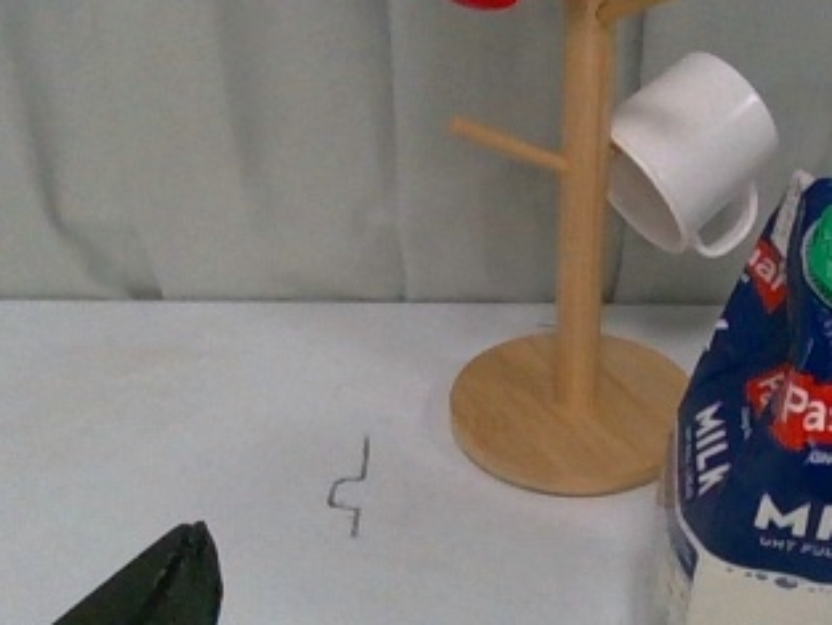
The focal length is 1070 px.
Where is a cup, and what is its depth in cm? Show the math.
Pixel: (692, 136)
Endpoints: (663, 249), (714, 57)
Size in the image = √((714 - 663)² + (249 - 57)²) = 199 px
Actual size ≈ 9.2 cm
Distance from the camera = focal length × actual size / size in the image = 1070 × 9.2 / 199 = 49.5 cm
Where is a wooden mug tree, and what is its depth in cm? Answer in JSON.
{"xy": [564, 413], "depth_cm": 52.2}
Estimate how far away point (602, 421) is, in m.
0.52
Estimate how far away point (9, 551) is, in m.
0.45
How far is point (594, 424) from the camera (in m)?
0.52
